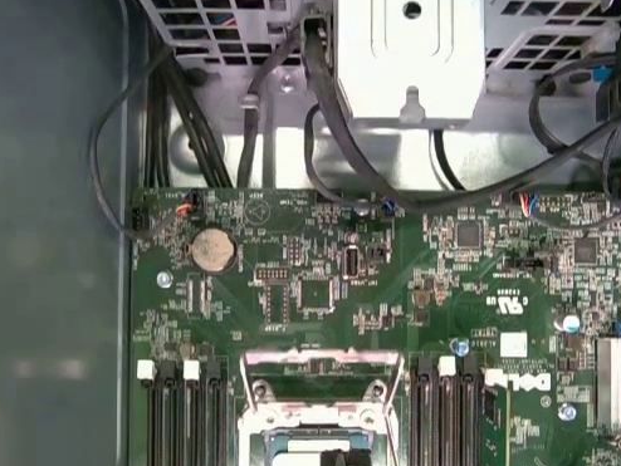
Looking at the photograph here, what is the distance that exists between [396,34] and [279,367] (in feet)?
0.50

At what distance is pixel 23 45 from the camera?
15.2cm

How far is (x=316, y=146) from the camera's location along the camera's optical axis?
0.853ft

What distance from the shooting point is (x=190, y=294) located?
0.24 metres

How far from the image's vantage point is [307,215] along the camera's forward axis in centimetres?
24.3

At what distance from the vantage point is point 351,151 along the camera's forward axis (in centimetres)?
18.3

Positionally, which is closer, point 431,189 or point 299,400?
point 299,400

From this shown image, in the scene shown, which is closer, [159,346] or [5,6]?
[5,6]

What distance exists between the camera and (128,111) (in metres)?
0.24

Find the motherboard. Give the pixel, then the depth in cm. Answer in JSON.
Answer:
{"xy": [419, 297], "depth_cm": 23.9}

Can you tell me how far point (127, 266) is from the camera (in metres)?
0.24

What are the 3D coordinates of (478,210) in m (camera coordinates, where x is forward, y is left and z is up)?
(0.244, -0.082, 0.011)

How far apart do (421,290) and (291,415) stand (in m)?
0.09

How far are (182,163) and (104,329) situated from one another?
9.3 cm

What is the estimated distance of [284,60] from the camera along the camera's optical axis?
0.25 meters

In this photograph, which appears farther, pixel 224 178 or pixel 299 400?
pixel 224 178

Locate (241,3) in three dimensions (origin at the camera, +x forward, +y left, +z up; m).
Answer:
(0.199, 0.027, 0.089)

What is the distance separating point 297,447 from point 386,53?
0.17 m
